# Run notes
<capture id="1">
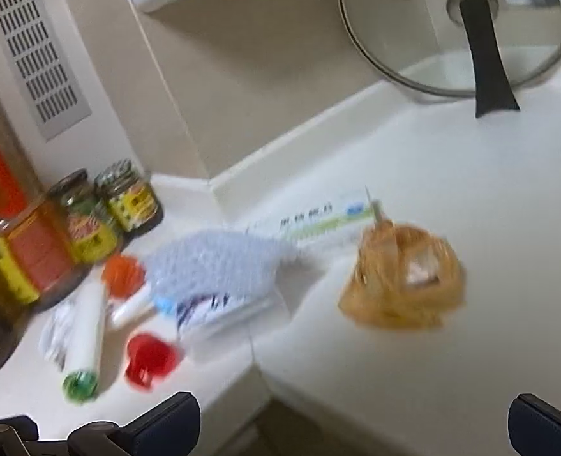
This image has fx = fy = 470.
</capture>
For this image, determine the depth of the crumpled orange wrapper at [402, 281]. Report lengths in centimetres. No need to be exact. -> 30 cm
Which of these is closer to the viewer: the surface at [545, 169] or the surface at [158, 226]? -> the surface at [545, 169]
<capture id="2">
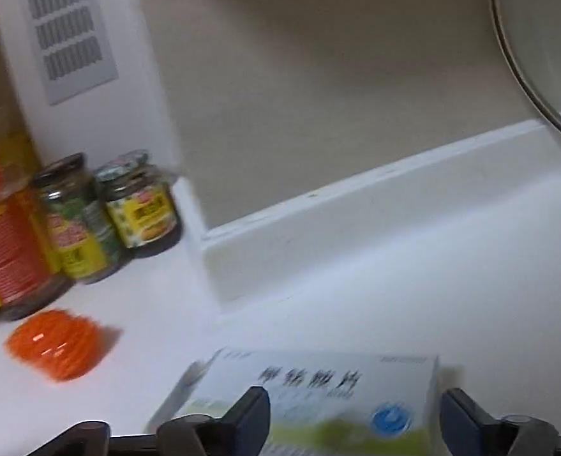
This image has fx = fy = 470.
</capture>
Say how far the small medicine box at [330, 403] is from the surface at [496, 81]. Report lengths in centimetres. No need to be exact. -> 31 cm
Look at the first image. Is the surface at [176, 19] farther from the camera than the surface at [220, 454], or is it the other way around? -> the surface at [176, 19]
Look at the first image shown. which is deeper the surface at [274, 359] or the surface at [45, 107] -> the surface at [45, 107]
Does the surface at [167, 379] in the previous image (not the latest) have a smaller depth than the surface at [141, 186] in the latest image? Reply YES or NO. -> YES
